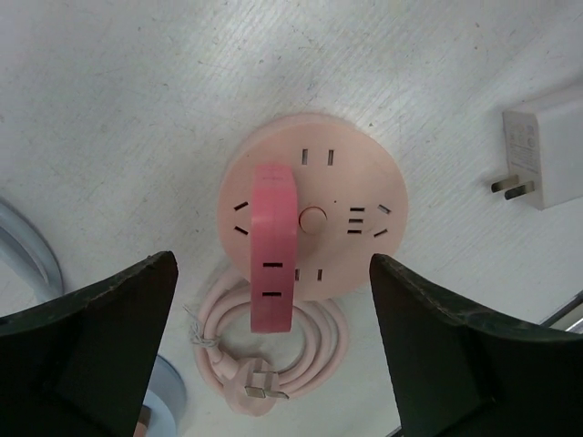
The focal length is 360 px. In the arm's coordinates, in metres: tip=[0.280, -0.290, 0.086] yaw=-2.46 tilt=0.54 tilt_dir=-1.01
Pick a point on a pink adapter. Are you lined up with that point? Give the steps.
Pink adapter: at (312, 199)
Going straight down, the gripper lands at: (271, 262)
Offset right in the image ~ 0.022 m
Offset up in the image ~ 0.014 m
Image right, in the arm's axes = (cos(yaw), sin(yaw)) = (cos(-2.46), sin(-2.46)) = (-0.777, -0.630)
Image up, in the arm's axes = (-sin(yaw), cos(yaw)) = (0.630, -0.777)
Move = offset right * image right + offset up * image up = 0.022 * (-0.777, -0.630) + 0.014 * (0.630, -0.777) = (-0.008, -0.025) m
New position = tip + move = (0.280, -0.290) + (-0.008, -0.025) = (0.272, -0.315) m
Distance to move = sqrt((-0.008)**2 + (-0.025)**2) = 0.026 m
Lined up (within 0.02 m)? 0.026 >= 0.02, so no
